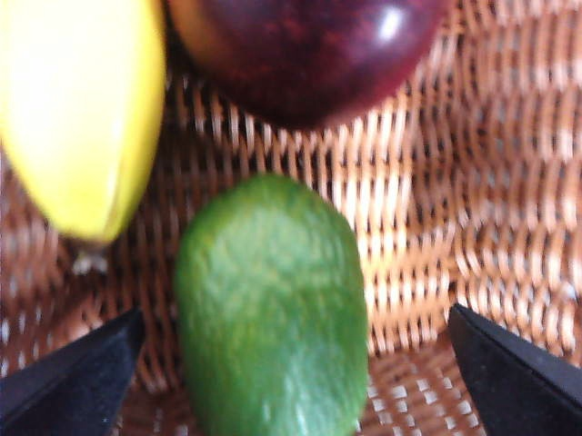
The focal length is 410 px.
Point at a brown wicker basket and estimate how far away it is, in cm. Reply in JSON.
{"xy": [427, 228], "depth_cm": 16.1}
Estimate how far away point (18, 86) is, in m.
0.096
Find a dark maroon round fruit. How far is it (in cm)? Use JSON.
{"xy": [305, 50], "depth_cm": 8.8}
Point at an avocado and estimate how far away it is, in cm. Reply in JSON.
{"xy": [271, 310], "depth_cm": 10.0}
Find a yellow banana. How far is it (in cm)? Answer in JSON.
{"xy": [83, 109], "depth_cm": 9.9}
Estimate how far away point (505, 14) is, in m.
0.129
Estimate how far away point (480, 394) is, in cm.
10.4
